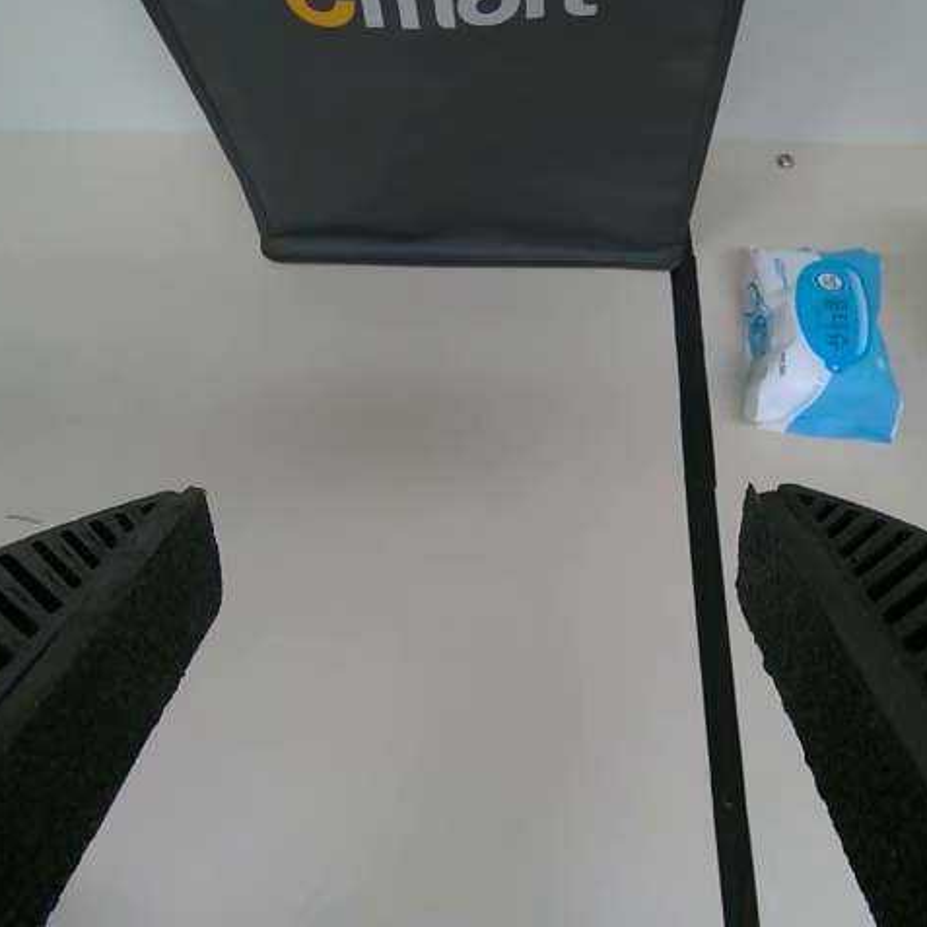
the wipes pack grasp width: 0.082 meters
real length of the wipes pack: 0.118 meters
